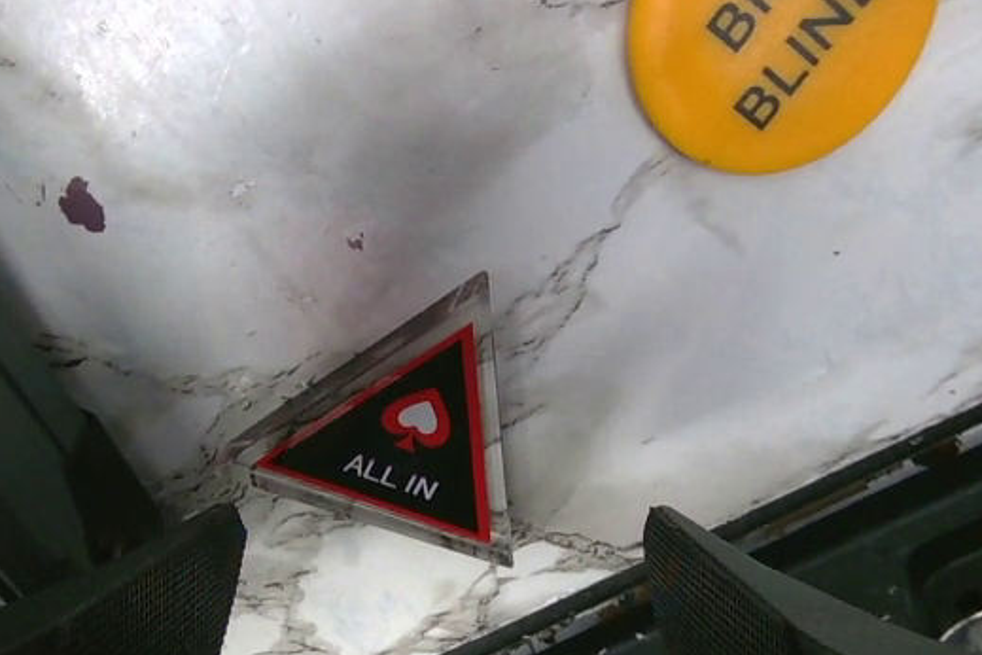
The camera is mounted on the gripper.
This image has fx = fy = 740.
**how far is the yellow round token near [765, 63] away from the gripper tips
(in m) Number only.**
0.100

**how far is the triangular token near [390, 442] away from the gripper tips
(in m) Number only.**
0.020

